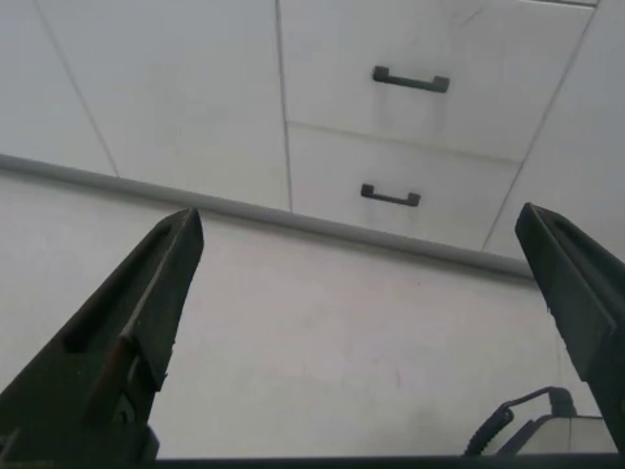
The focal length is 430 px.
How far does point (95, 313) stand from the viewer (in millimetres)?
85

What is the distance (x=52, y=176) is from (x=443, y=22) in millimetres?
958

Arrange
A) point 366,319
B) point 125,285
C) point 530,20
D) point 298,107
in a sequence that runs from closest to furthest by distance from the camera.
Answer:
point 125,285
point 530,20
point 298,107
point 366,319

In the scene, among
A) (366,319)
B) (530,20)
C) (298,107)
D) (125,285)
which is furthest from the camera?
(366,319)

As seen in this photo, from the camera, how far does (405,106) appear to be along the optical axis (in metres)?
0.626

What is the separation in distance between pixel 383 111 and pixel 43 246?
77.0 cm

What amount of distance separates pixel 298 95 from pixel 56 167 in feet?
2.212

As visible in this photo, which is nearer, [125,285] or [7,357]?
[125,285]

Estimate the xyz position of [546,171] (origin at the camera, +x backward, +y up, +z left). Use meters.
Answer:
(-0.648, 0.098, -0.362)

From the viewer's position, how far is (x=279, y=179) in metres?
0.803

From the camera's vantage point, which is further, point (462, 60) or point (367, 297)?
point (367, 297)

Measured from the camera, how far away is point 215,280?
87.7 cm

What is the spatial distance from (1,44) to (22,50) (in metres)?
0.038

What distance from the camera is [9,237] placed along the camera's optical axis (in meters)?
0.940

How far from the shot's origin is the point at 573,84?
0.543 metres

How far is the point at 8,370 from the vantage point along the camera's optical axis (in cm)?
75.4

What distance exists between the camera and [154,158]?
85.0 centimetres

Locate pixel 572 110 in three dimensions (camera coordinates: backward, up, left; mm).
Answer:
(-569, 171, -356)

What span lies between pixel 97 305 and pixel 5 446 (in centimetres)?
3.0

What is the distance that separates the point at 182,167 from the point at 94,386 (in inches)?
32.40

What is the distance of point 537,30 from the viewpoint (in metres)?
0.508

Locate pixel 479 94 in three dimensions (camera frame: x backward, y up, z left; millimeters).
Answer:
(-585, 195, -232)

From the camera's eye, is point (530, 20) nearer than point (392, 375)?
Yes
